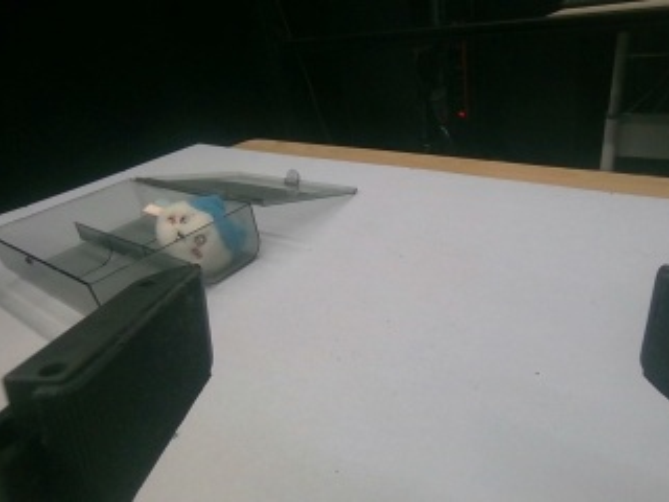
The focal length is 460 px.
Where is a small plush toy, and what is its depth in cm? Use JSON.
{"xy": [199, 237], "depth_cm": 30.9}
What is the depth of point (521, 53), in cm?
180.4
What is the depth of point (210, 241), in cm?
31.6
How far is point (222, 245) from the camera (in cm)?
32.5
